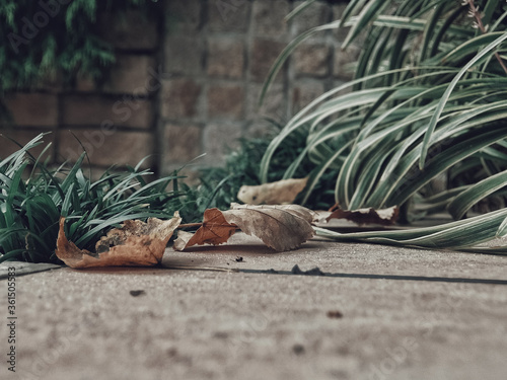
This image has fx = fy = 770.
Need depth of the curled brown leaf at (x=121, y=244) from the camera.
Roughly 489mm.

